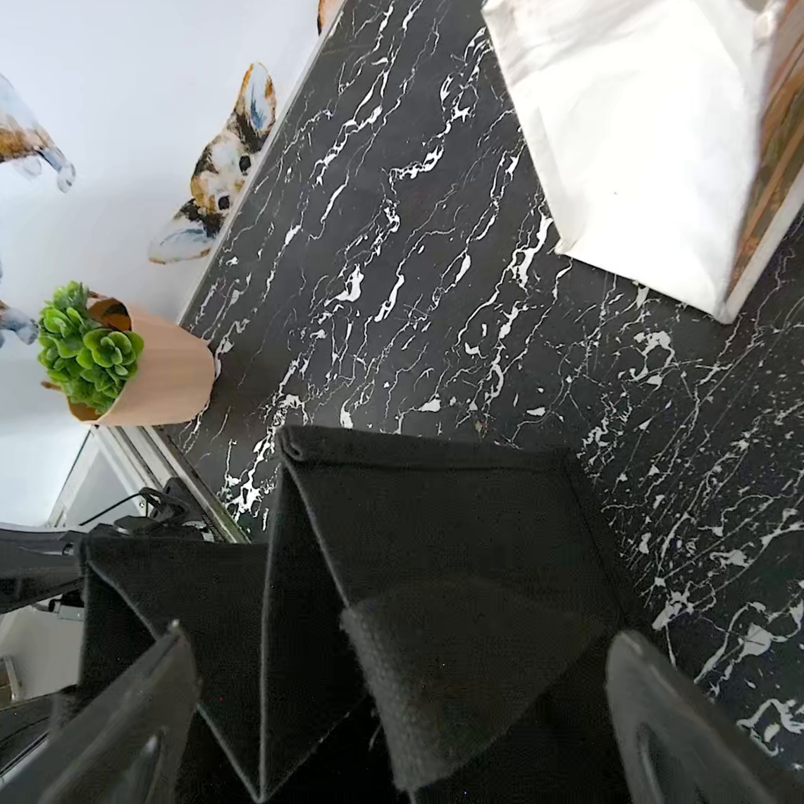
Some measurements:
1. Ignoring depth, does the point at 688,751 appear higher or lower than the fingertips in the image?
lower
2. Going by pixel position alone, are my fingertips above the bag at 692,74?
no
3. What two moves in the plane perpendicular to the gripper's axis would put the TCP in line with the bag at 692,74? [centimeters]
11.7 cm to the right, 10.8 cm up
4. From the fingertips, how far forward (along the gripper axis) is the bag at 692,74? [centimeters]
around 16.5 cm
